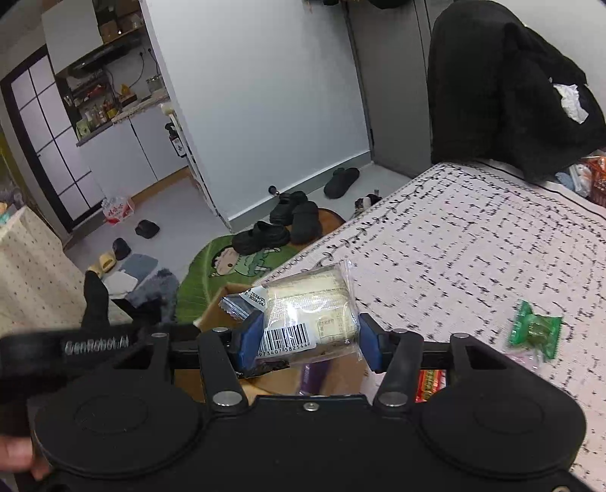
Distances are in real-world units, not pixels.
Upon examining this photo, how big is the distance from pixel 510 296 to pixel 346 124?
4.490 feet

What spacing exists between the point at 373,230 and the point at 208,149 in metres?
0.982

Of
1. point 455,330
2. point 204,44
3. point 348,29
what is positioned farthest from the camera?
point 348,29

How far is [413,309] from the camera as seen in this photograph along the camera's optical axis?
1.040 feet

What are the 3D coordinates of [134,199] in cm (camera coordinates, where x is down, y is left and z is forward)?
(-42.9, 150.7, 203.2)

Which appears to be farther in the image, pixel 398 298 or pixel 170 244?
pixel 170 244

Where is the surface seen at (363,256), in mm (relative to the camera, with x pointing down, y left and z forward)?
(9, -75, 404)

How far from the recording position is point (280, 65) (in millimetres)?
1090

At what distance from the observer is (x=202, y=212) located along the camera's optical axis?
1.619 metres

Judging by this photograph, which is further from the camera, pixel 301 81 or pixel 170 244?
pixel 170 244

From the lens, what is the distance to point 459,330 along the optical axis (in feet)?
0.912

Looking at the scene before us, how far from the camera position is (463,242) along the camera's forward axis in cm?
36.7

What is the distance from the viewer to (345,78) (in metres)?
1.280

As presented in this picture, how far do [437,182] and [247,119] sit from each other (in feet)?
3.175

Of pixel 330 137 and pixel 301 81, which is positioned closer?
pixel 301 81

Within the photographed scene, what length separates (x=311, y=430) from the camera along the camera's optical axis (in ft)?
0.158

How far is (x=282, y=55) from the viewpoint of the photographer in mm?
1066

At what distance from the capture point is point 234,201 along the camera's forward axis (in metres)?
1.322

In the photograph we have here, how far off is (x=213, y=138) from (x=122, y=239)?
38.60 inches

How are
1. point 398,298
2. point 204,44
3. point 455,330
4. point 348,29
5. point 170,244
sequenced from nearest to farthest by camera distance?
point 455,330 < point 398,298 < point 204,44 < point 348,29 < point 170,244

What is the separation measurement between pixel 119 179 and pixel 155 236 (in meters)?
0.888

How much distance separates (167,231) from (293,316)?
66.95 inches

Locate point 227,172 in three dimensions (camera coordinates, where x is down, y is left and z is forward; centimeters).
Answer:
(-35.8, 39.1, 123.1)
